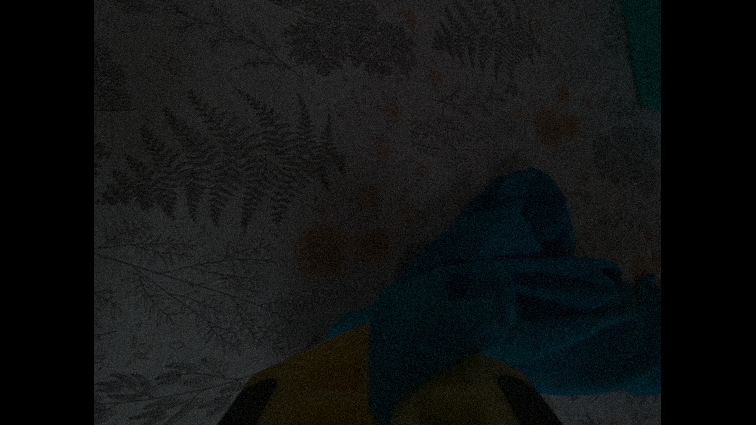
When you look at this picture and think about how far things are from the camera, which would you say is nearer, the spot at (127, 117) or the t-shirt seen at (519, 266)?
spot at (127, 117)

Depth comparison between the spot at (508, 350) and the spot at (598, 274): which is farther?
spot at (598, 274)

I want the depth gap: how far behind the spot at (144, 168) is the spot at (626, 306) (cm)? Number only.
9.8

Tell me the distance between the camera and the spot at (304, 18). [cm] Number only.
27.0

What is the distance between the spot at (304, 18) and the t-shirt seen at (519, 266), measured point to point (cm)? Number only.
25.9

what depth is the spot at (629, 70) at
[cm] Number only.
47.3

